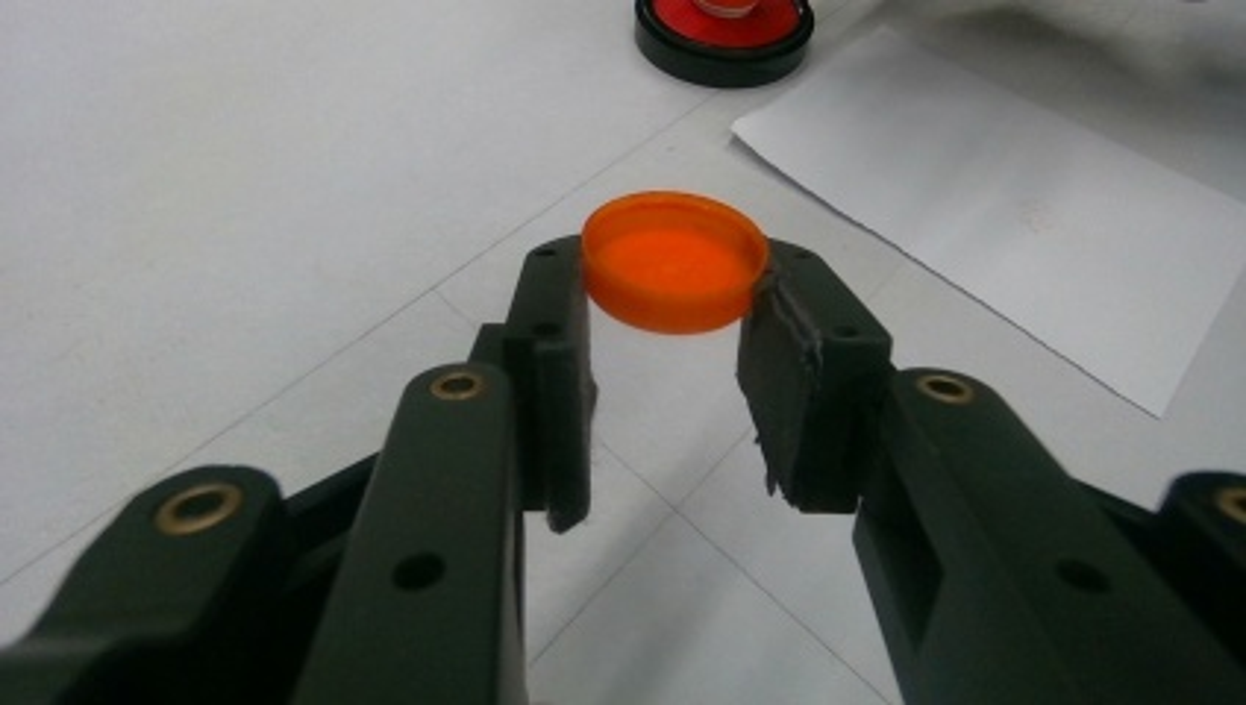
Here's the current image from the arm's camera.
Looking at the picture, what's the actual width of the small orange cap at pixel (x=674, y=259)? About 31 mm.
